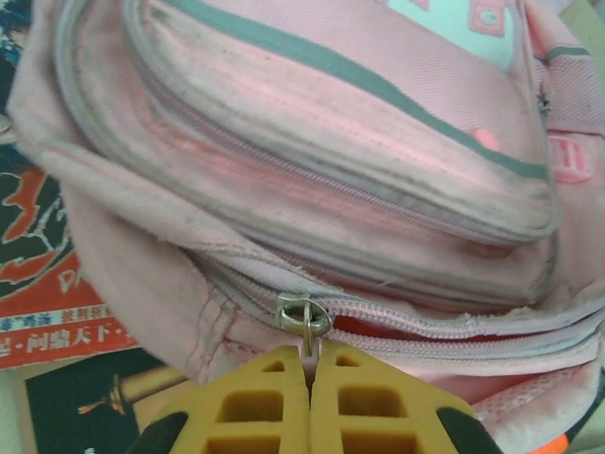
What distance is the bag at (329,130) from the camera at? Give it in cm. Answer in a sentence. Seen from the camera, the bag at (329,130) lies at a depth of 15.8 cm.
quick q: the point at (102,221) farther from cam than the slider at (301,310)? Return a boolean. true
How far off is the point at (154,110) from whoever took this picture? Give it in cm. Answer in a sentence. The point at (154,110) is at a depth of 13.6 cm.
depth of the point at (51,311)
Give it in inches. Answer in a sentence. From the viewpoint of this photo, the point at (51,311) is 6.7 in away.
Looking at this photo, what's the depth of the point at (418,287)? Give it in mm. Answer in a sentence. The point at (418,287) appears at a camera distance of 162 mm.
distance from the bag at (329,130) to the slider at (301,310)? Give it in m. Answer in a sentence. Measured point to point, the bag at (329,130) and the slider at (301,310) are 0.087 m apart.
